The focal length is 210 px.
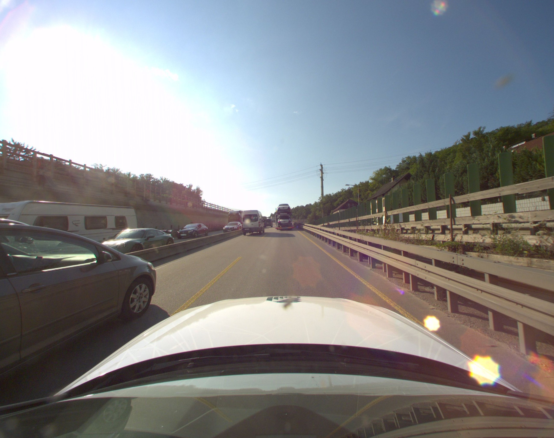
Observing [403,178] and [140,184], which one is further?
[403,178]

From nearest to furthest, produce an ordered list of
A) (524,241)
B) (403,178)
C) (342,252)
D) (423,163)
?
(524,241), (342,252), (423,163), (403,178)

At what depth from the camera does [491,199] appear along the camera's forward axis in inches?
481

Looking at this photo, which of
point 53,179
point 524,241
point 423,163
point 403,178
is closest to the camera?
point 524,241

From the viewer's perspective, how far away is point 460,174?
13.1 metres

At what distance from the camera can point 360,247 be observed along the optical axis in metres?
7.06

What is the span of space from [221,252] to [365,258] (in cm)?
639

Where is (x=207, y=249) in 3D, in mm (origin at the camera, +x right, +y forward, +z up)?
(-4074, 11422, -1710)

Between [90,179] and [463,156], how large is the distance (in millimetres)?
27277

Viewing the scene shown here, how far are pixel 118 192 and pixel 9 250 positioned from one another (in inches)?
855

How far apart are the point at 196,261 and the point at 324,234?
803cm

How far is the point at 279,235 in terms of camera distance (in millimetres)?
19498

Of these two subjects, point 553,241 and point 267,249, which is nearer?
point 553,241

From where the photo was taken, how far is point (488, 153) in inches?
471

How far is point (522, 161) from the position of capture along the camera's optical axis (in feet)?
32.9

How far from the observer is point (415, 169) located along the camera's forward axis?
85.5ft

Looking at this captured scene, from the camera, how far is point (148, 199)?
23.7m

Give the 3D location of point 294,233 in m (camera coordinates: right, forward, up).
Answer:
(1.38, 21.27, -1.62)

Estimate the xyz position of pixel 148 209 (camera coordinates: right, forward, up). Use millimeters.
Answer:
(-15852, 24894, 1010)

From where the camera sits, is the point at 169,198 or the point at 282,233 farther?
the point at 169,198

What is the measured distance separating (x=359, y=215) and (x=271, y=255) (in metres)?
5.87

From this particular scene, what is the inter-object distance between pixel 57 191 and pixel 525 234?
72.1 feet

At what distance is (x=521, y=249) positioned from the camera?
3153mm
